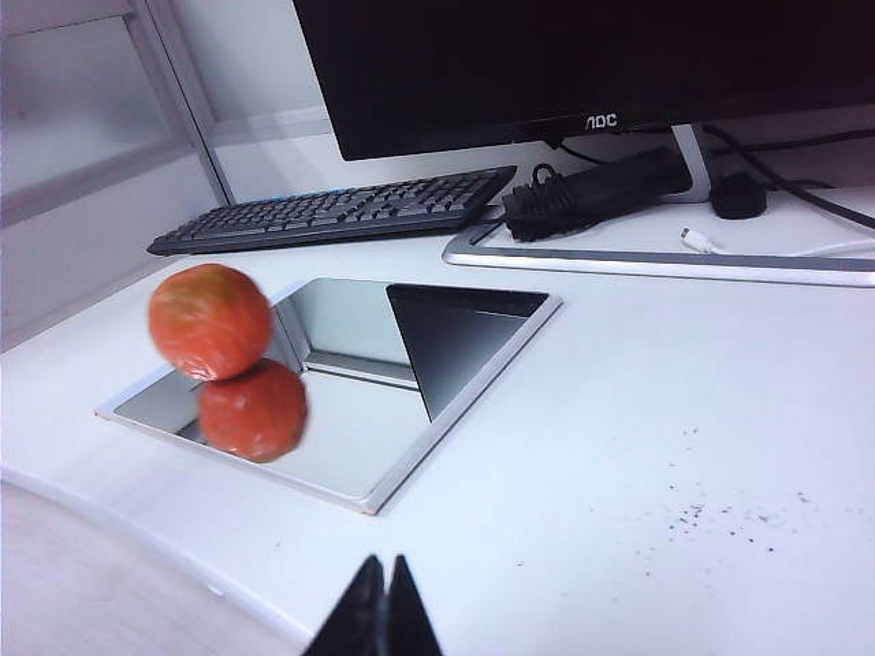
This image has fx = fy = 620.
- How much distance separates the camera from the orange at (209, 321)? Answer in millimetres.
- 378 millimeters from the camera.
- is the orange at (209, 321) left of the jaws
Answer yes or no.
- yes
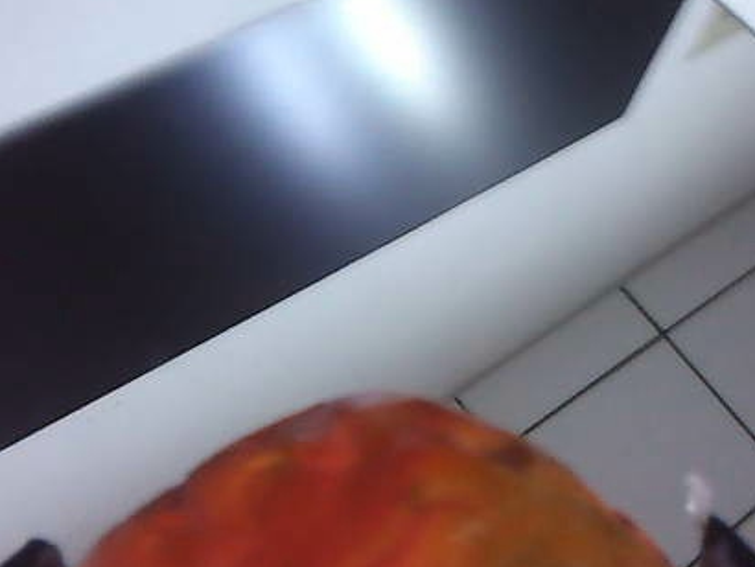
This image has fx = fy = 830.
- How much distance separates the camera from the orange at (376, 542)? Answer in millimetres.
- 73 millimeters from the camera.
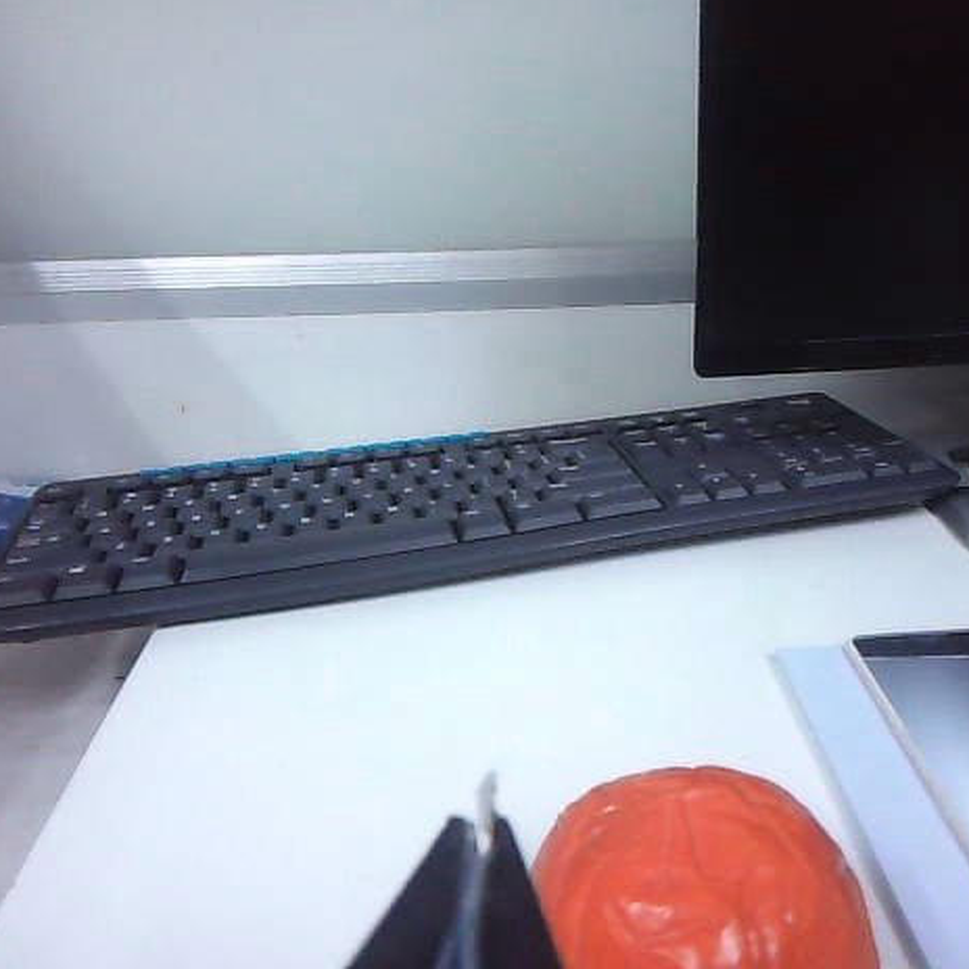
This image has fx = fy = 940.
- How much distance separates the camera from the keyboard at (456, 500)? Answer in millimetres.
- 440 millimeters from the camera.
